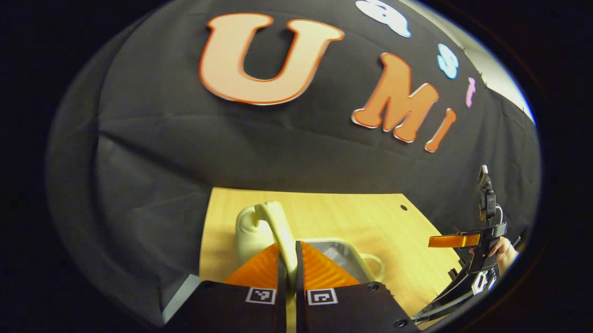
Prompt: What's the front-to-back distance from the spot at (319, 75) to the spot at (271, 157), relative to the camera?
Response: The spot at (271, 157) is 18.3 cm farther back.

Prompt: Straight-line distance, the spot at (308, 190) to the spot at (165, 190)?
Response: I'd say 59.4 cm.

Prompt: From where this photo was taken, how far away is the spot at (165, 190)?
Response: Around 48.5 cm.

Prompt: I want the one farther from the camera, the spot at (308, 190) or the spot at (312, 122).
Response: The spot at (308, 190) is the more distant one.

Prompt: Please tell me whether the spot at (329, 202) or the spot at (198, 92) is farther from the camera.
Response: Probably the spot at (329, 202).

Prompt: Quick check: how far is the spot at (198, 92) from the spot at (319, 75)?
Response: About 31.8 cm apart.

